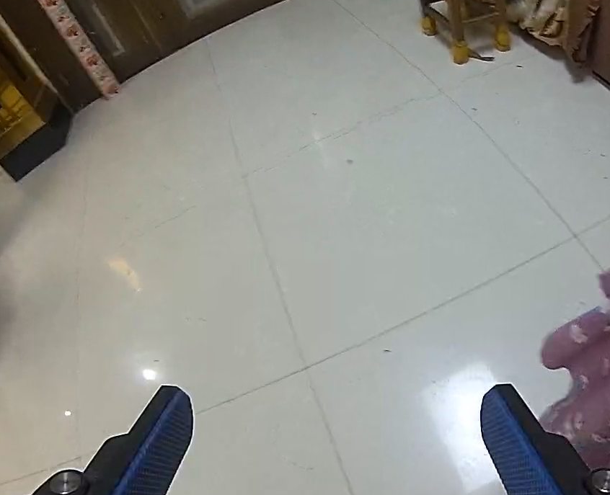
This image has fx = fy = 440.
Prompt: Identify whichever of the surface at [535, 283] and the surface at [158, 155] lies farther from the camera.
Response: the surface at [158, 155]

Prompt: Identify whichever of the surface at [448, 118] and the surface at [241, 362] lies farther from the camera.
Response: the surface at [448, 118]

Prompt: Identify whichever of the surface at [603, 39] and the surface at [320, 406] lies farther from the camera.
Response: the surface at [603, 39]

